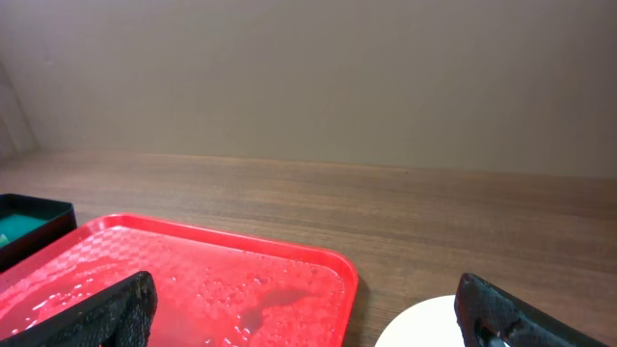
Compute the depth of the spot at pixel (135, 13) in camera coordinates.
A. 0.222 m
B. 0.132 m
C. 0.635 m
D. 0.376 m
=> C
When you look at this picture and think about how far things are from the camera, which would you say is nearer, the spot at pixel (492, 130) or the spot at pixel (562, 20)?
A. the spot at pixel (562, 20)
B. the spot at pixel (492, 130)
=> A
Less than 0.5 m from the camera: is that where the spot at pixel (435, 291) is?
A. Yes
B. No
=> A
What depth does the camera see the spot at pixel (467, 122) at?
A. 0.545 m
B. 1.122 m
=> A
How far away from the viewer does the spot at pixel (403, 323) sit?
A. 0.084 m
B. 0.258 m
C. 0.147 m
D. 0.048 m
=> B
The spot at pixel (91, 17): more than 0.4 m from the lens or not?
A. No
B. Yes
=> B
